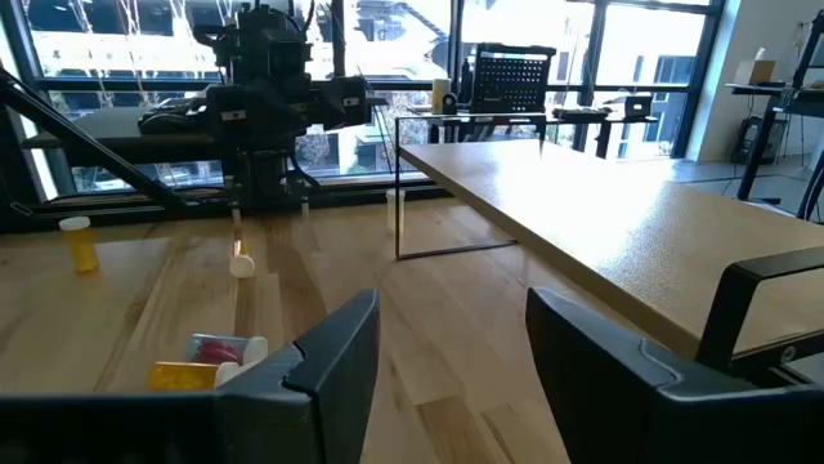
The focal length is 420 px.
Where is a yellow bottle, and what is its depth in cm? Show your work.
Position in the image: (79, 233)
Opposite edges: (73, 218), (89, 271)
Size in pixels = sqrt((89 - 73)^2 + (271 - 218)^2) = 55 px
True size: about 6.3 cm
Depth = focal length * true size / size in pixels = 420 * 6.3 / 55 = 48.1 cm
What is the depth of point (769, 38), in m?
4.045
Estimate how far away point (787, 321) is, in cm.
17.1
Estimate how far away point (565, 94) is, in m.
3.857
